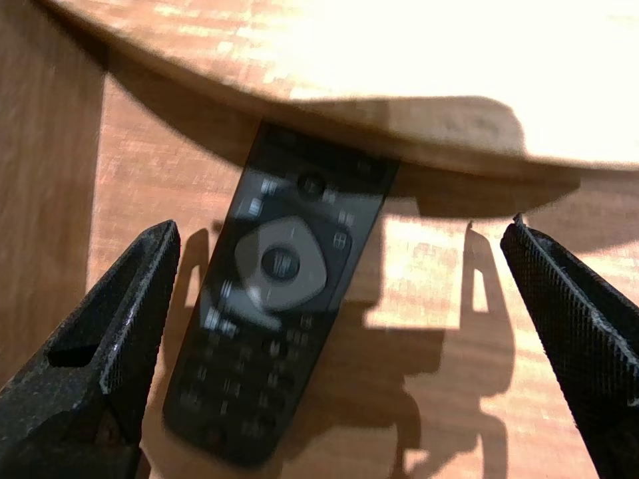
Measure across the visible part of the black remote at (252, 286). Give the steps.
Physical size ≈ 5.2 cm
Edge pixels: (208, 268), (333, 320)
Apparent size = √((333 − 208)² + (320 − 268)²) = 135 px
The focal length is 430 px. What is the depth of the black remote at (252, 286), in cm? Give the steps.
Depth = focal length × physical size / apparent size = 430 × 5.2 / 135 = 16.6 cm
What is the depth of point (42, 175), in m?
0.156
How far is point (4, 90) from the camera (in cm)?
13.3
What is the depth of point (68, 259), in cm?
17.6
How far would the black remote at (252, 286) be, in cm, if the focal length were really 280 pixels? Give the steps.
Depth = focal length × physical size / apparent size = 280 × 5.2 / 135 = 10.8 cm
